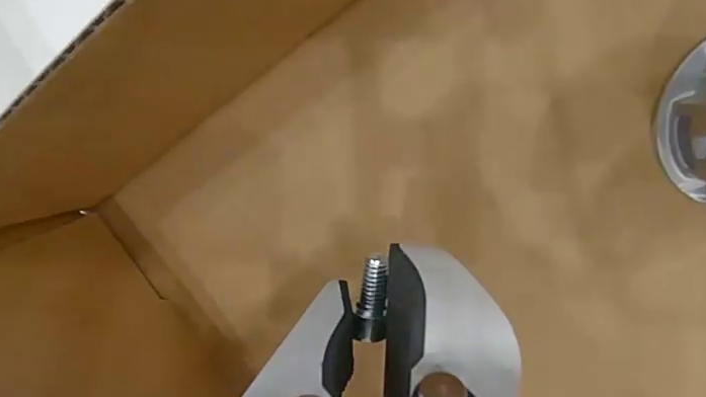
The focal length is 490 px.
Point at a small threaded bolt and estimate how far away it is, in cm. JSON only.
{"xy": [369, 313], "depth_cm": 11.9}
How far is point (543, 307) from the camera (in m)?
0.146
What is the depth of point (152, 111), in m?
0.107
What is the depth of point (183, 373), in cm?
14.7
